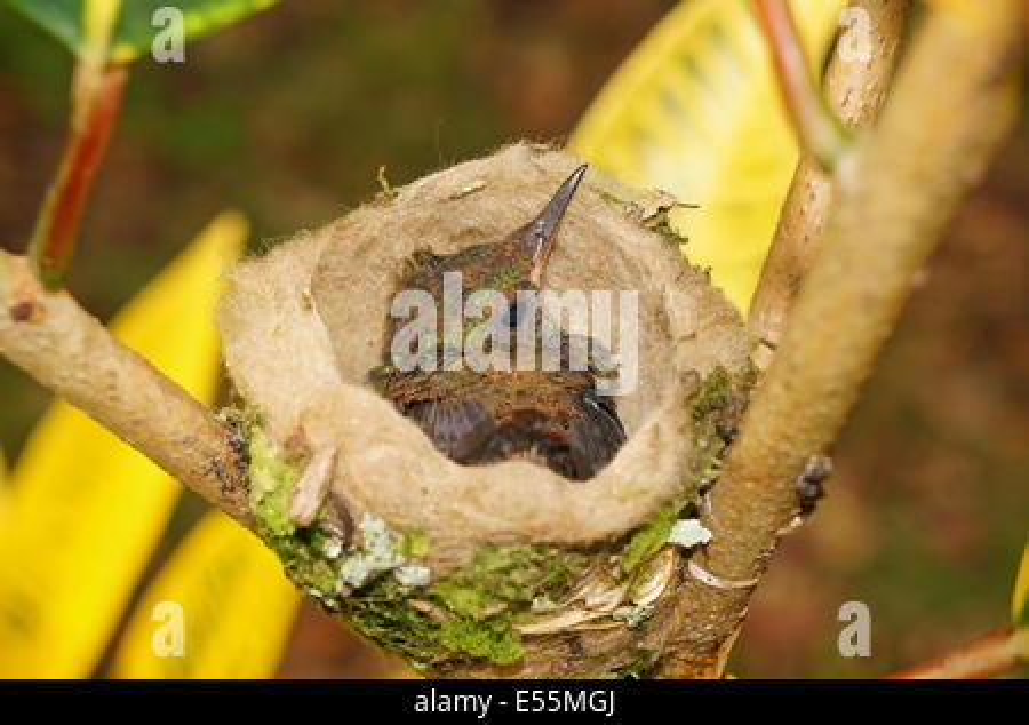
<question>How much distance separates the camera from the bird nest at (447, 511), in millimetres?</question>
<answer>144</answer>
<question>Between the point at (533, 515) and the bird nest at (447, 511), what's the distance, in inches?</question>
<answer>0.3</answer>
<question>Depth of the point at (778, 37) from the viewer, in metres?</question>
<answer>0.110</answer>
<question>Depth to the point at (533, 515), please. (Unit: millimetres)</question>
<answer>142</answer>
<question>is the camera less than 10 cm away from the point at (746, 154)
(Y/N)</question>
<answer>N</answer>
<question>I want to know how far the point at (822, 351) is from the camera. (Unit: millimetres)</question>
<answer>112</answer>
